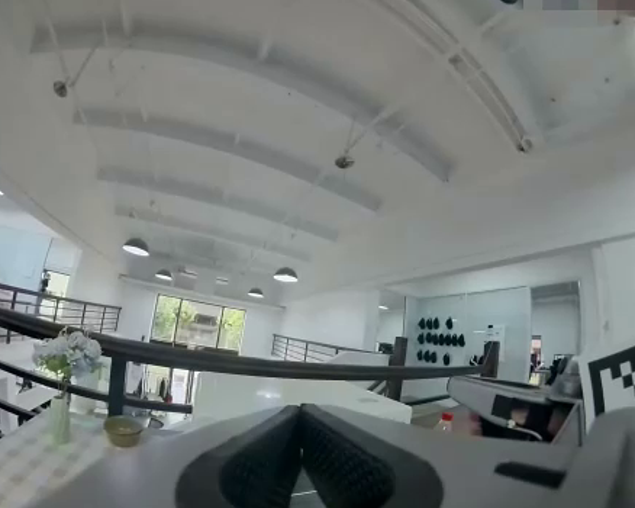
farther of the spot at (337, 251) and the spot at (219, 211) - The spot at (337, 251)
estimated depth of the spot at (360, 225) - 15.1 ft
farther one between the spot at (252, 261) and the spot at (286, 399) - The spot at (252, 261)
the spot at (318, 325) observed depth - 16.9 ft
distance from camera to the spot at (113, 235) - 14.8 ft
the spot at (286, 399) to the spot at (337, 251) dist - 15.5 ft
